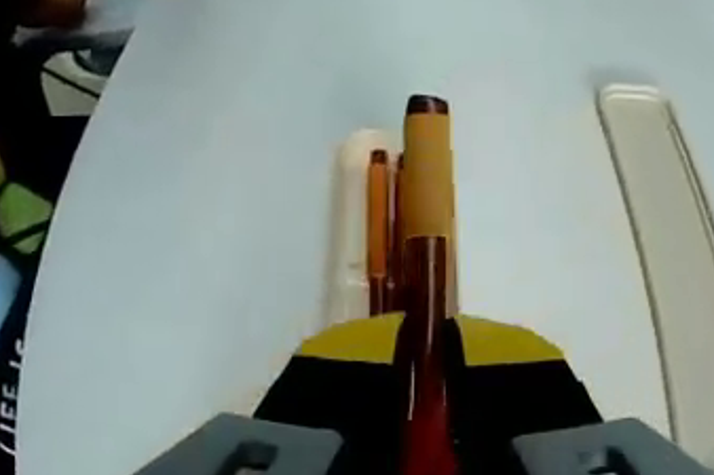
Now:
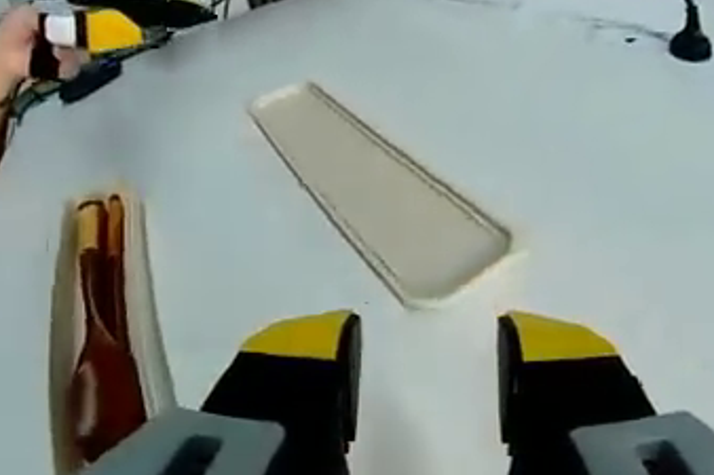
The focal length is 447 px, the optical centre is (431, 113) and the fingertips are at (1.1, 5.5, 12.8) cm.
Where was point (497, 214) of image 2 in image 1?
out of view
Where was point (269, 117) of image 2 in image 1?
[616, 119]
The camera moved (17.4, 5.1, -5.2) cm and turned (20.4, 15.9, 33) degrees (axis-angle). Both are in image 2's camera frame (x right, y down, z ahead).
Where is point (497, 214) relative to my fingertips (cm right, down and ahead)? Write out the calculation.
In image 1: out of view, so can't triangulate
Depth: about 20.3 cm
Right of the camera: about 3.1 cm
Down from the camera: about 4.7 cm
From the fingertips = (right, down, depth) - fingertips = (3.1, 4.7, 20.3) - (1.1, 5.5, 12.8) = (2.0, -0.8, 7.5) cm
Is that point where the fingertips would close? no
